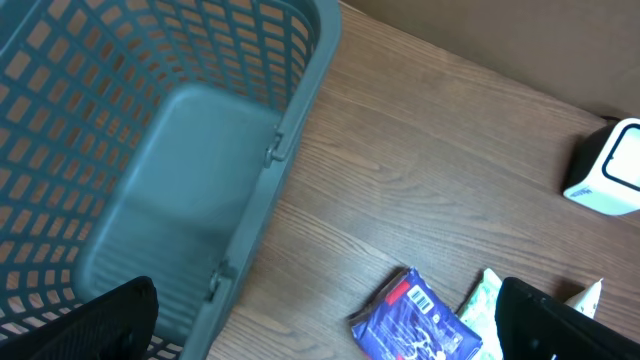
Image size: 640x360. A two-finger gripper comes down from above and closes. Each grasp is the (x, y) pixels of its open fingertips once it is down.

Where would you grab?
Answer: [[558, 279], [598, 313]]

